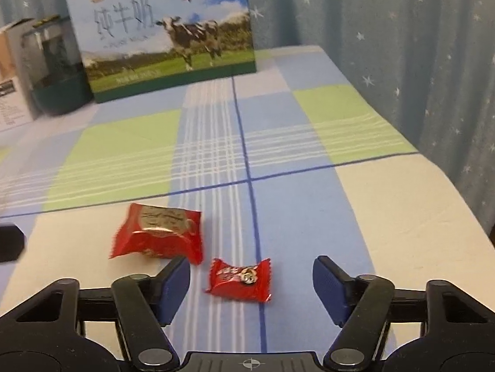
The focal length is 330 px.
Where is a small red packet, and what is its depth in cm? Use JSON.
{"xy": [153, 231], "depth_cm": 21.6}
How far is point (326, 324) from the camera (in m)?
0.18
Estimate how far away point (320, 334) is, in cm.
17.4
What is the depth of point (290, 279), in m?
0.21
